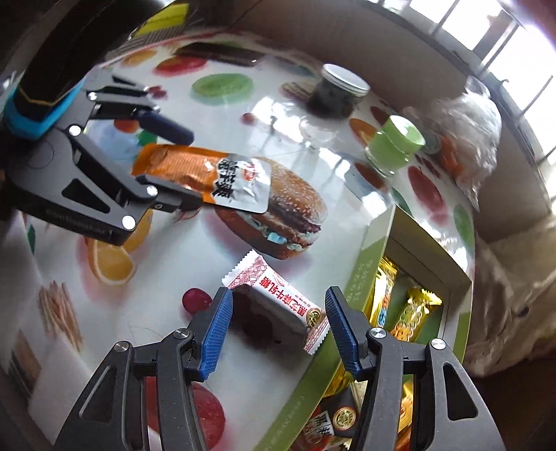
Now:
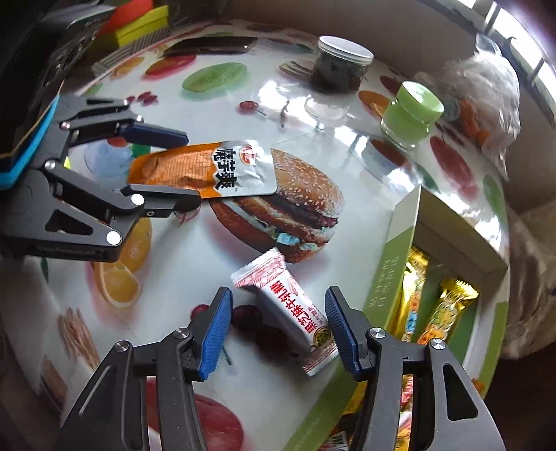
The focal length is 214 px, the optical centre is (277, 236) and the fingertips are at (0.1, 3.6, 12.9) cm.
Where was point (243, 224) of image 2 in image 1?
[238, 221]
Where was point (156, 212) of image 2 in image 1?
[163, 206]
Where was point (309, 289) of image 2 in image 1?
[295, 283]
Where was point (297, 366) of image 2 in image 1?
[281, 353]
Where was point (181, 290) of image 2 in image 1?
[176, 274]
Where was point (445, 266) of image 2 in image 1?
[412, 276]
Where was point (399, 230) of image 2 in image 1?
[373, 239]
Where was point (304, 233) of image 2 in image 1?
[291, 235]
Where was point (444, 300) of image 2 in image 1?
[411, 304]
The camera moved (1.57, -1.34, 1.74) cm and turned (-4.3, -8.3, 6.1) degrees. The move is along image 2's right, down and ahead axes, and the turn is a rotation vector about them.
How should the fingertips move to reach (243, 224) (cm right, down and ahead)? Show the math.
Same point in image 1: (238, 221)
Lens distortion: small
Without the rotation = (238, 221) rotated by (4.3, 8.3, -6.1) degrees = (267, 208)
Parallax in x = 267 - 243 = 24 px
Pixels from centre = 267 - 277 = -10 px
Depth = (focal length * move right - pixels from centre * move ahead) / parallax = (214 * 1.57 - (-10) * 1.74) / 24 = (335.98 - (-17.4)) / 24 = 353.38 / 24 = 14.7 cm
Right of the camera = (x - centre x) * depth / focal length = (243 - 277) * 14.7 / 214 = -2.3 cm
Down from the camera = (y - centre y) * depth / focal length = (224 - 236) * 14.7 / 214 = -0.8 cm
From the fingertips = (right, down, depth) - fingertips = (-2.3, -0.8, 14.7) - (0.1, 3.6, 12.9) = (-2.4, -4.4, 1.8) cm
Between the fingers? no
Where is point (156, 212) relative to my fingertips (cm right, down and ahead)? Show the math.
Same point in image 1: (163, 206)
Lens distortion: noticeable, but triangulation still works here
Without the rotation = (163, 206) rotated by (4.3, 8.3, -6.1) degrees = (196, 202)
Parallax in x = 196 - 156 = 40 px
Pixels from centre = 196 - 277 = -81 px
Depth = (focal length * move right - pixels from centre * move ahead) / parallax = (214 * 1.57 - (-81) * 1.74) / 40 = (335.98 - (-140.94)) / 40 = 476.92 / 40 = 11.9 cm
Right of the camera: about -7.6 cm
Down from the camera: about -1.5 cm
From the fingertips = (right, down, depth) - fingertips = (-7.6, -1.5, 11.9) - (0.1, 3.6, 12.9) = (-7.7, -5.1, -1.0) cm
Between the fingers? no
